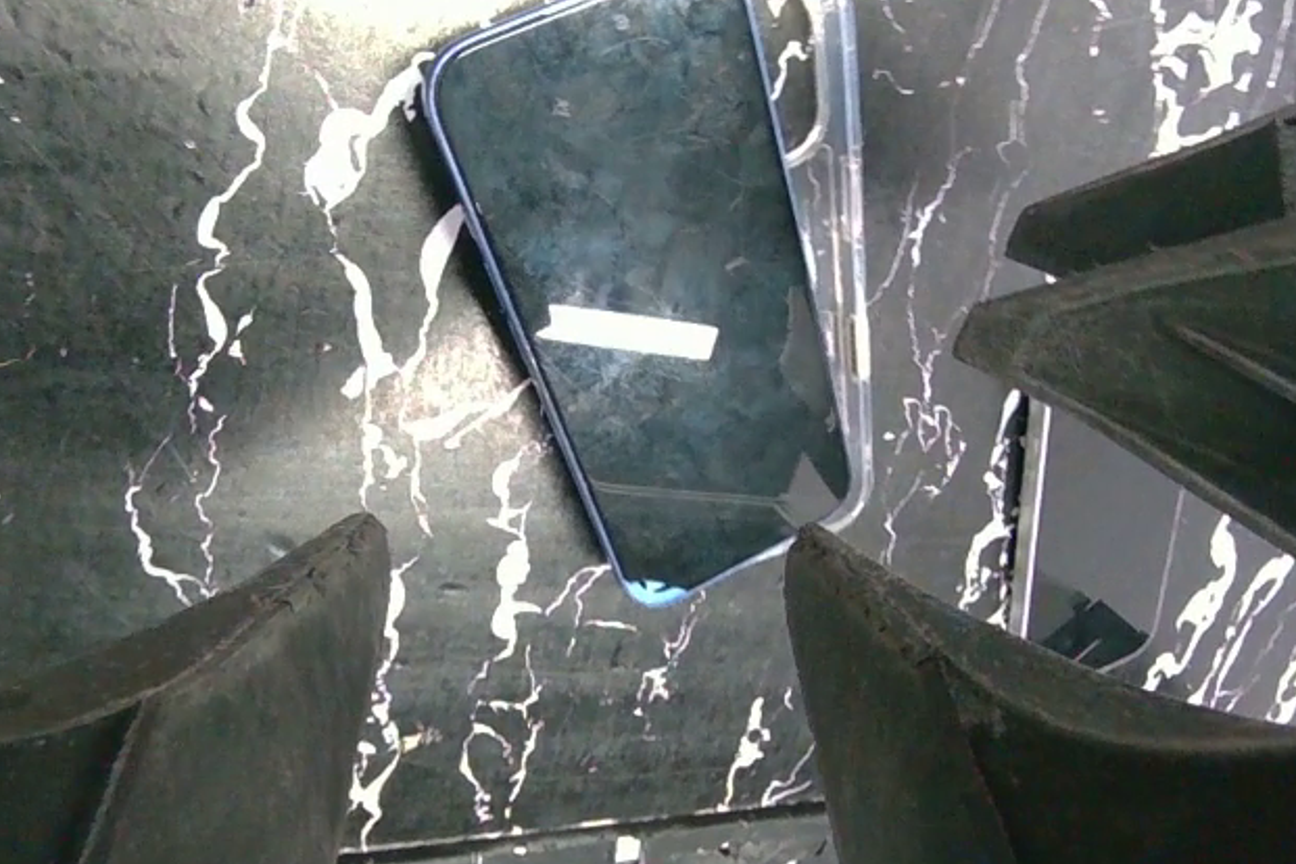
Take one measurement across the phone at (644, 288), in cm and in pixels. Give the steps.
Real size ~ 7.0 cm
Edges: (514, 338), (799, 230)
Size in the image = sqrt((799 - 514)**2 + (338 - 230)**2) = 305 px
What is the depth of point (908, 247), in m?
0.251
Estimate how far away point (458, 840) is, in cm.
26.6
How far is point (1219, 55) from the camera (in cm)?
27.1
